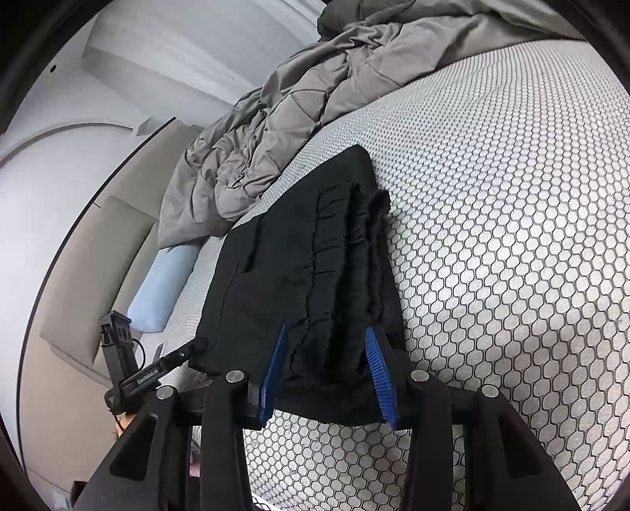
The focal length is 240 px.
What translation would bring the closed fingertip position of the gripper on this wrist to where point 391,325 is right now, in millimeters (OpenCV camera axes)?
(45, 0, 32)

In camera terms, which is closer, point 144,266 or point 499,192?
point 499,192

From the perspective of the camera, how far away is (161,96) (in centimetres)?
130.3

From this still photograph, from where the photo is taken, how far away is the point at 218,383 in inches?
2.78

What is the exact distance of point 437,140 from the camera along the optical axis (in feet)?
0.778

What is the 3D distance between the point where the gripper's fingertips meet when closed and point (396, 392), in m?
0.064

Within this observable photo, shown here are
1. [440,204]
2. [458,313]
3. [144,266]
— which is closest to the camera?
[458,313]

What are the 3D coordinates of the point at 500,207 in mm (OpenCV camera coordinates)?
(136, -50, 147)

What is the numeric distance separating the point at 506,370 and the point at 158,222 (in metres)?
1.670

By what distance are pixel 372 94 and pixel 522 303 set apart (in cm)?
53.7

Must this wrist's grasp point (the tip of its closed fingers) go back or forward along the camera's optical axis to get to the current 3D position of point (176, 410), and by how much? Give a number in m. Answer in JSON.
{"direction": "back", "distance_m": 0.070}

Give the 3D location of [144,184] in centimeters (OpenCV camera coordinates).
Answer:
(-120.7, -59.1, 123.3)

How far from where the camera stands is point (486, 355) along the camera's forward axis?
0.370 feet

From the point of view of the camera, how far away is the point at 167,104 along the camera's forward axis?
140.4cm

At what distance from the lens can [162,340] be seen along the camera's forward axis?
0.713 m

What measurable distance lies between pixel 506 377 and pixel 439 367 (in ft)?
0.146

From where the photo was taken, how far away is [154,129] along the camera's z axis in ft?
4.762

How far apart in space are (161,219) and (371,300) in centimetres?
106.9

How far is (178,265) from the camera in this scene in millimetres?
867

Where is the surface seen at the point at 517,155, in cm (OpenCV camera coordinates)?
(17.3, -10.5, 14.8)

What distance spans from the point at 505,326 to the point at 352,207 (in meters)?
0.157

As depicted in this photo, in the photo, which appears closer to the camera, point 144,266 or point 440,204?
point 440,204

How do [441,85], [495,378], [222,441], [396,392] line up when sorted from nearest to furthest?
[222,441] < [396,392] < [495,378] < [441,85]

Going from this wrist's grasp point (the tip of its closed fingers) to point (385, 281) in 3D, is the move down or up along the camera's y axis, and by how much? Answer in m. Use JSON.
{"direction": "up", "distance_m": 0.030}

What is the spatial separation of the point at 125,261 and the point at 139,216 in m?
0.339

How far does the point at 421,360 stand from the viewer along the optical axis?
0.469 feet

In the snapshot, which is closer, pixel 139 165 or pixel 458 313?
pixel 458 313
